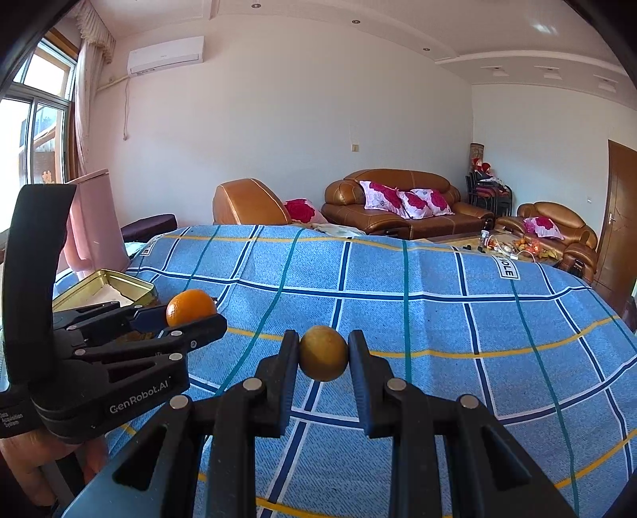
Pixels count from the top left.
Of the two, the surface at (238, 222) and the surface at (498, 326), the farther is the surface at (238, 222).
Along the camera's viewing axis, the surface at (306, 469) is 5 inches out.
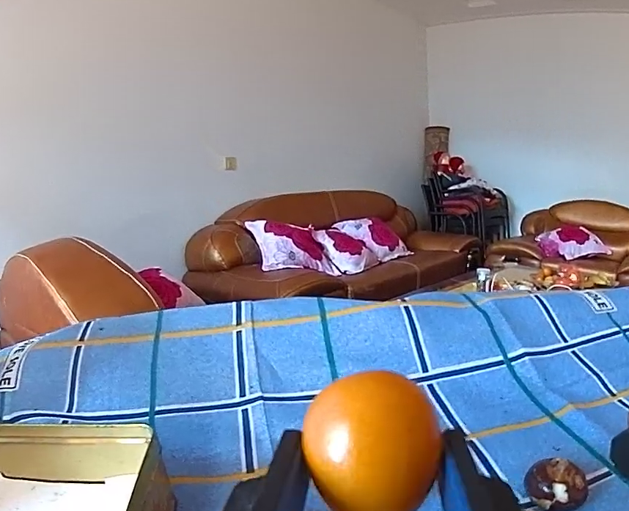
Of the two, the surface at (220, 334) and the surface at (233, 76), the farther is the surface at (233, 76).
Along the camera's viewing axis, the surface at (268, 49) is 121 inches out.
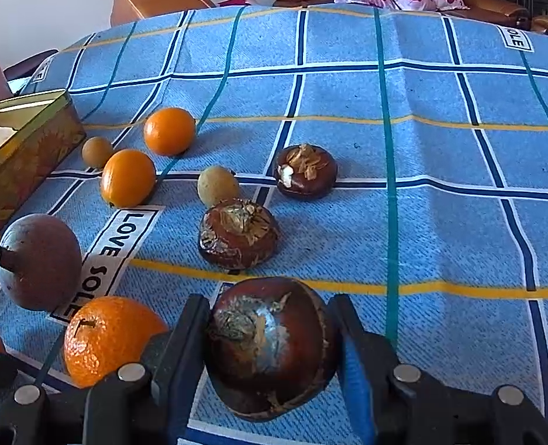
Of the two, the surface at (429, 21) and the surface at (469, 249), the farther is the surface at (429, 21).
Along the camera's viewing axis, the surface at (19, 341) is 6 inches out.
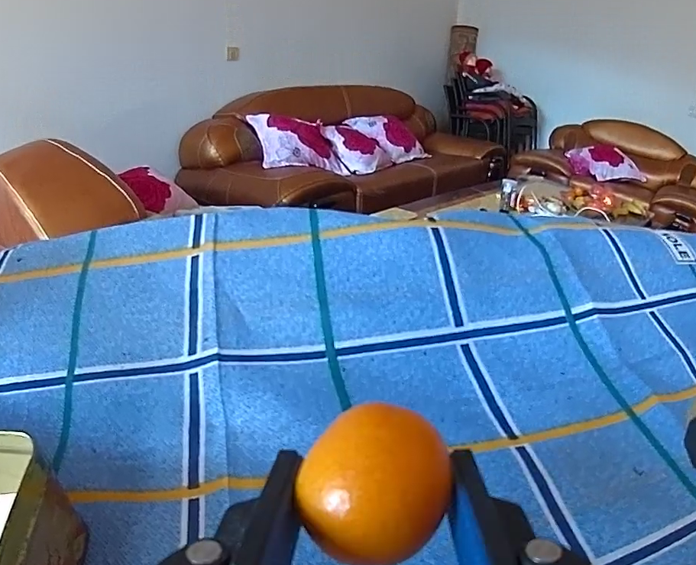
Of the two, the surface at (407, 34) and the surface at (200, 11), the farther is the surface at (407, 34).
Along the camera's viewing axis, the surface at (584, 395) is 9 inches out.
